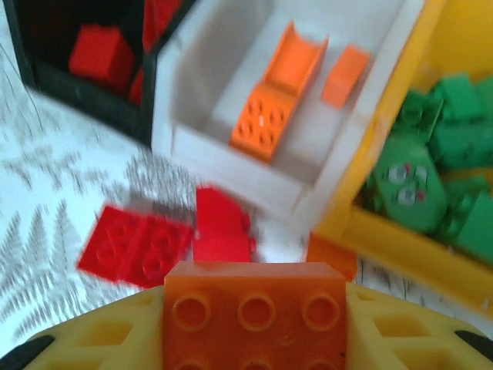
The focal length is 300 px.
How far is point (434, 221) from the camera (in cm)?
18.0
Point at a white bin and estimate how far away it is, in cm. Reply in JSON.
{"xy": [218, 54], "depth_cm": 21.0}
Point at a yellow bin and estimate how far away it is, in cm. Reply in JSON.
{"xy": [451, 40], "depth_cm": 20.5}
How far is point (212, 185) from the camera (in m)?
0.20
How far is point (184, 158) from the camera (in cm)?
20.0
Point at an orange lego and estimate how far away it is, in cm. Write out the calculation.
Position in the image: (245, 316)
Opposite edges: (163, 315), (345, 315)
Size in pixels = 345 − 163 = 182 px
True size ≈ 4.6 cm
Depth = focal length × true size ÷ size in pixels = 300 × 4.6 ÷ 182 = 7.6 cm
